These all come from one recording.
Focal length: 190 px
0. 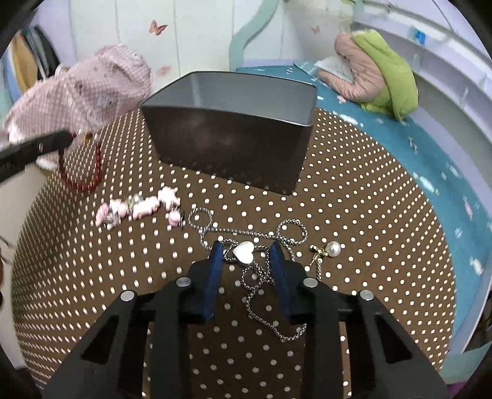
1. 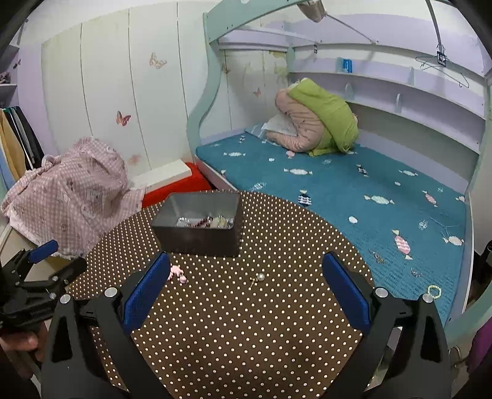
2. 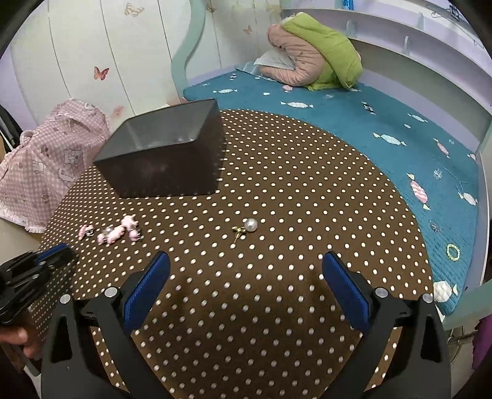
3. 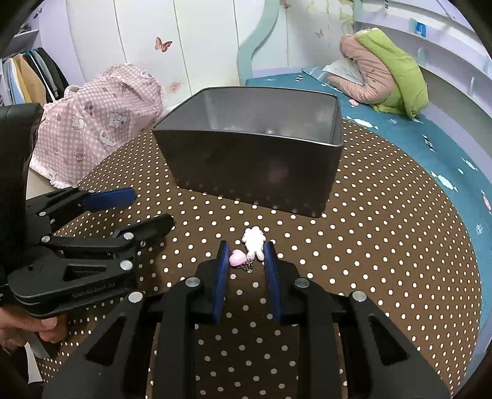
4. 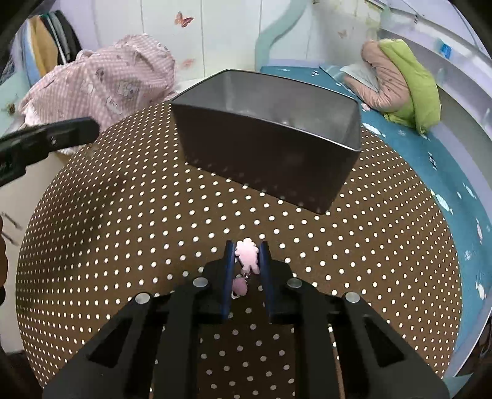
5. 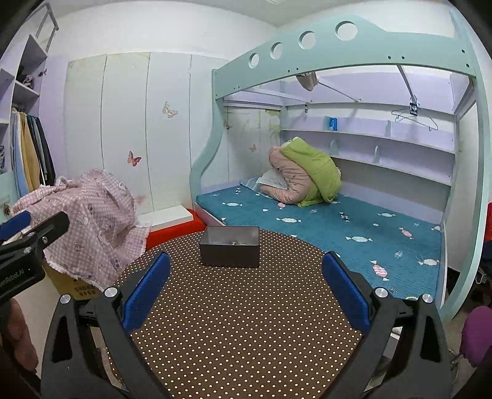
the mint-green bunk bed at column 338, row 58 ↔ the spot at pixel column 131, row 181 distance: 166.7 cm
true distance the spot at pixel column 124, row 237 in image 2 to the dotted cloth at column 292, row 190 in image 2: 19.0 cm
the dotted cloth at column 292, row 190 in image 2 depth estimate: 18.7 cm
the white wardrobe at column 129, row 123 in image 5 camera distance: 124.6 cm
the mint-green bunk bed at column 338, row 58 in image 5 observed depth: 60.2 cm
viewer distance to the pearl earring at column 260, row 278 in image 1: 26.0 cm
